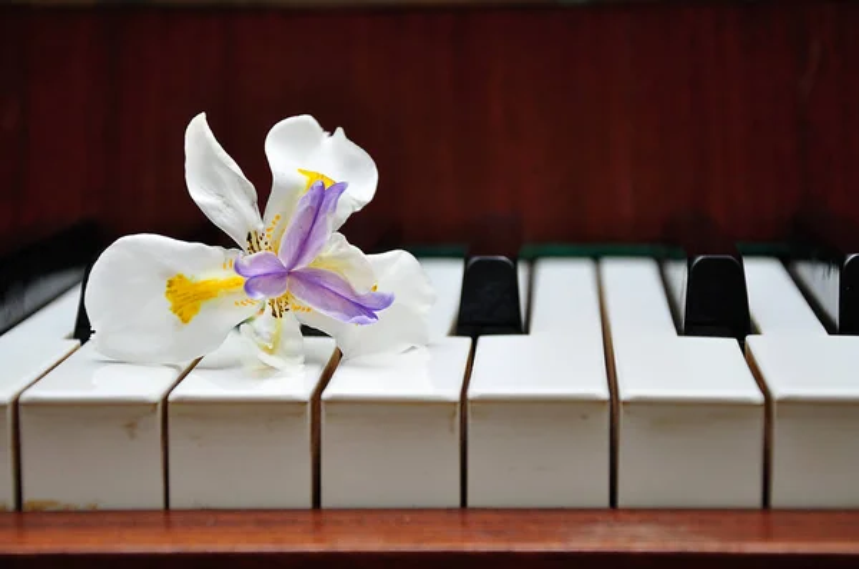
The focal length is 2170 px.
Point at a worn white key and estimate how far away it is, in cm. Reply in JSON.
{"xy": [679, 402], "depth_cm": 33.9}
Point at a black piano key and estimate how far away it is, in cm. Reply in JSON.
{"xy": [710, 280], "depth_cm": 37.5}
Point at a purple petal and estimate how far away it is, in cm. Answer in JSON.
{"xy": [337, 296], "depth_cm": 35.8}
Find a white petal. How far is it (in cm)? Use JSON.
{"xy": [161, 308], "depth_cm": 36.2}
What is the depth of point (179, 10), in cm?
43.6
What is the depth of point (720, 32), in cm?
42.9
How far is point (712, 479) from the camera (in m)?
0.342
